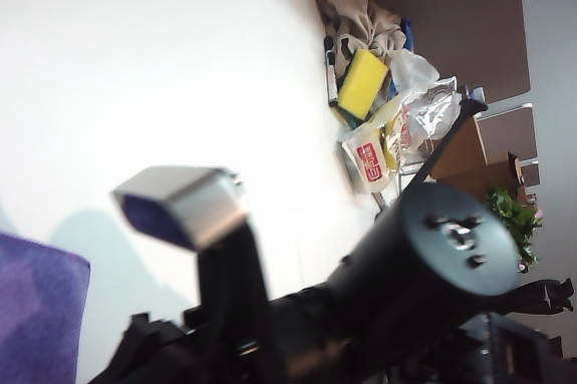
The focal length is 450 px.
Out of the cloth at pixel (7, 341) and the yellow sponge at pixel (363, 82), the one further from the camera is the yellow sponge.
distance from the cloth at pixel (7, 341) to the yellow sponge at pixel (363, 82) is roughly 73 cm
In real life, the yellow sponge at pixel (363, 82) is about 11 cm long.
